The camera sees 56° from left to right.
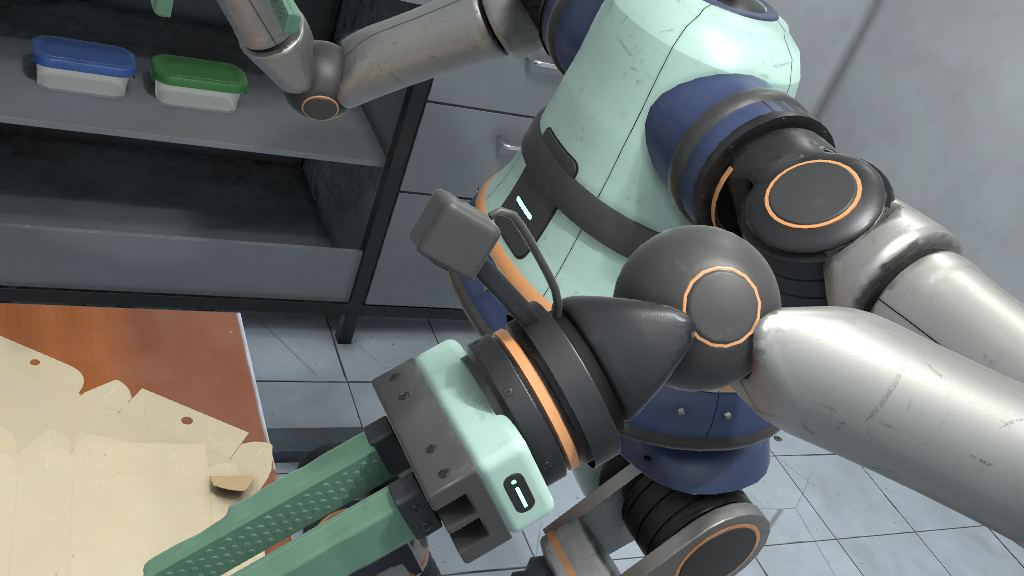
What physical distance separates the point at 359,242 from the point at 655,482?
1.175m

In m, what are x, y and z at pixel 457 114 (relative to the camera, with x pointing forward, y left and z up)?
(1.862, 0.105, 0.333)

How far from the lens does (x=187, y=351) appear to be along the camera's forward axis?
1050mm

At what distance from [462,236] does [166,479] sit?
2.186 ft

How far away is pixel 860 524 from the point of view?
2200mm

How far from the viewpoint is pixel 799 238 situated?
2.032ft

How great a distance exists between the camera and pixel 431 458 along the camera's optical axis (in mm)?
351

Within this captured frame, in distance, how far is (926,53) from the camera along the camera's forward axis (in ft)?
9.290

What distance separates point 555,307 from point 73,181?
1.988 meters

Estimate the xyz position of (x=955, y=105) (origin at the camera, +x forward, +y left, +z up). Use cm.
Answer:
(273.5, -125.0, 51.4)

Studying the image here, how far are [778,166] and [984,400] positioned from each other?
0.306 m

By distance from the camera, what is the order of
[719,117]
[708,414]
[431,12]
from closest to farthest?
[719,117] < [708,414] < [431,12]

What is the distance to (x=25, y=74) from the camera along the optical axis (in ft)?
5.686

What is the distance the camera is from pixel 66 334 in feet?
3.318

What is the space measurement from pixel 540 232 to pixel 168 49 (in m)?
1.447

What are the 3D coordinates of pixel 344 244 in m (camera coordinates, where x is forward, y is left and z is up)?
(2.135, 0.368, 0.096)

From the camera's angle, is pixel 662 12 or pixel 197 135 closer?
pixel 662 12

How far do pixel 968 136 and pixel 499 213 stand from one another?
2694 mm

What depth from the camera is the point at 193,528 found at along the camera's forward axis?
2.834 ft

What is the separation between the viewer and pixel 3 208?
1942mm

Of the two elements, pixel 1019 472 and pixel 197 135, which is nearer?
pixel 1019 472

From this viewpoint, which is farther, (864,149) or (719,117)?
(864,149)

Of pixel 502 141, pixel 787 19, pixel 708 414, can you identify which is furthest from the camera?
pixel 787 19
